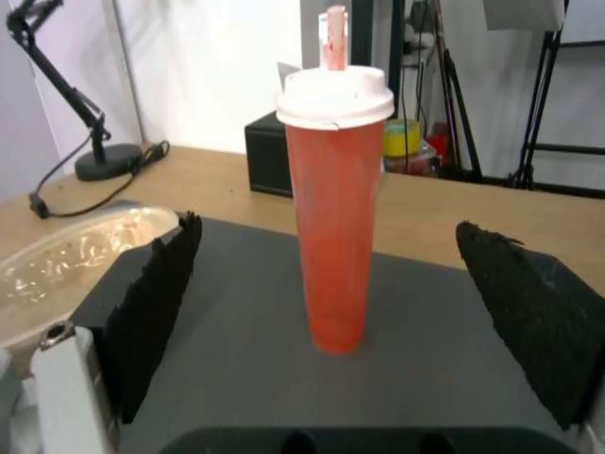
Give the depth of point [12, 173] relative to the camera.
It's about 0.946 meters away.
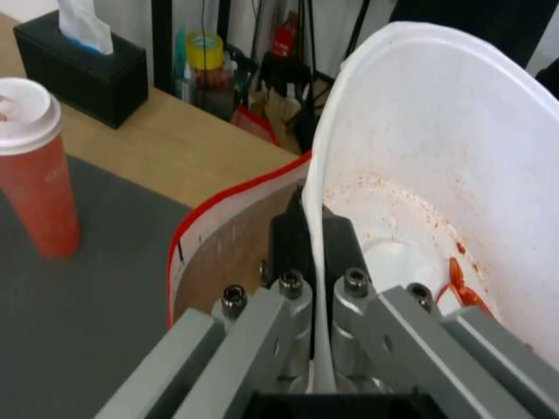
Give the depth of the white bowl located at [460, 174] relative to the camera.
It's about 0.207 meters away.
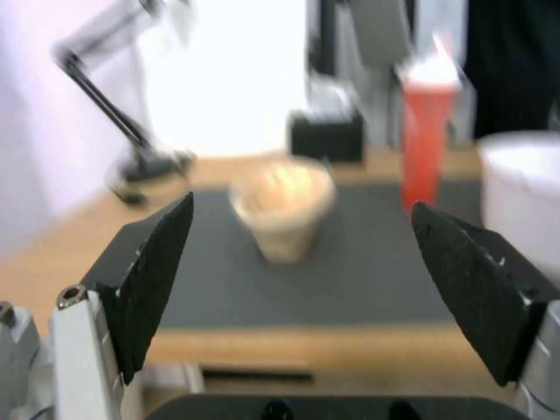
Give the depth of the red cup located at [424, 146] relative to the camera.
It's about 0.477 meters away.
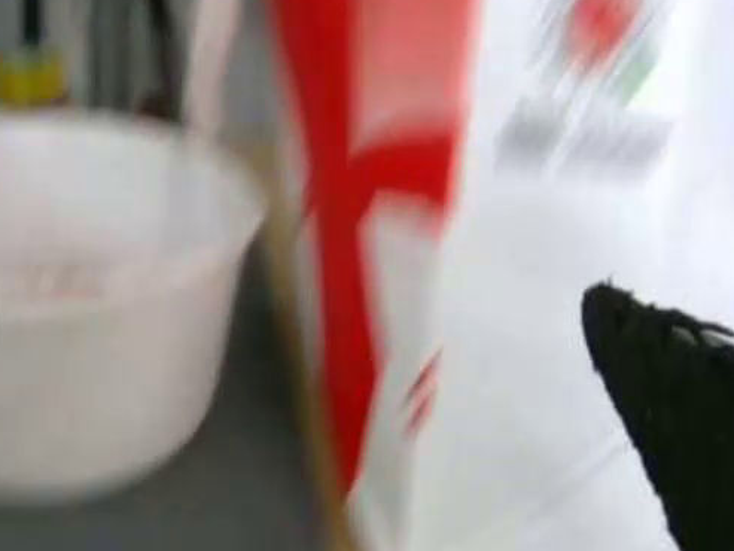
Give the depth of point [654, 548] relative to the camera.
It's about 0.329 meters away.
